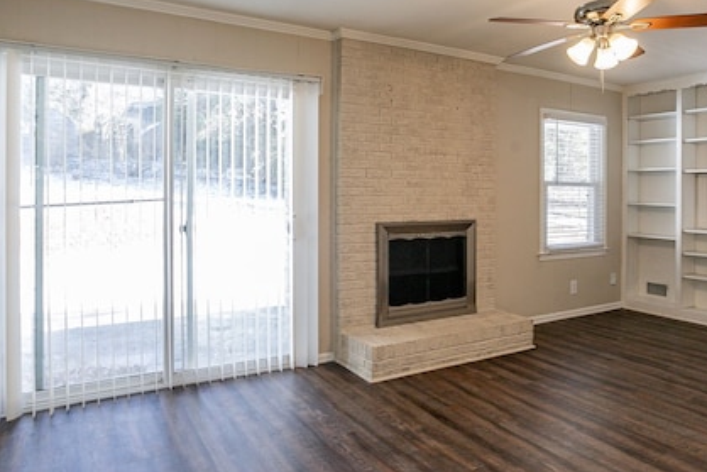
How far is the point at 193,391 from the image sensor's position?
385 cm

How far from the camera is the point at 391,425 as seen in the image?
331 centimetres

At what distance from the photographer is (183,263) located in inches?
152

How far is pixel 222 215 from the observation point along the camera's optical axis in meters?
3.94

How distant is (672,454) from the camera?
2.91m

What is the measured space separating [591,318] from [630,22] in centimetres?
378

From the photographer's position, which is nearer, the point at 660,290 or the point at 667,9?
the point at 667,9

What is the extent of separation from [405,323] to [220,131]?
2148 mm

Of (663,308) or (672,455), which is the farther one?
(663,308)

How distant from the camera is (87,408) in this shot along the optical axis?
3.58m

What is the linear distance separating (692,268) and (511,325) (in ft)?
8.54

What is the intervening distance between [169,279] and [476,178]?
9.06ft

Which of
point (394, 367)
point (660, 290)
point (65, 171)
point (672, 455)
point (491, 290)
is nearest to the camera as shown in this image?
point (672, 455)

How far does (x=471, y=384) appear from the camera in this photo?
3957mm

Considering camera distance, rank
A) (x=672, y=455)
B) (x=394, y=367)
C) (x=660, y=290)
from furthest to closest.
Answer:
(x=660, y=290), (x=394, y=367), (x=672, y=455)

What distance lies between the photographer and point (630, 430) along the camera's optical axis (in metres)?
3.20

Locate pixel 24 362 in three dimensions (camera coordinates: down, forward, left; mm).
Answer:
(749, 3455, 1973)

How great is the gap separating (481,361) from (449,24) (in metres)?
2.67

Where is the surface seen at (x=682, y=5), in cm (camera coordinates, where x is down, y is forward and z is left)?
(-152, 338, -217)

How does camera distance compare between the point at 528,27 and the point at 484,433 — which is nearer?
the point at 484,433

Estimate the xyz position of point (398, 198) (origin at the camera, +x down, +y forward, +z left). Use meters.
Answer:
(-0.32, 4.54, -0.38)

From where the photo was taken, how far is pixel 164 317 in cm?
381

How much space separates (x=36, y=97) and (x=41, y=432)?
6.38 ft
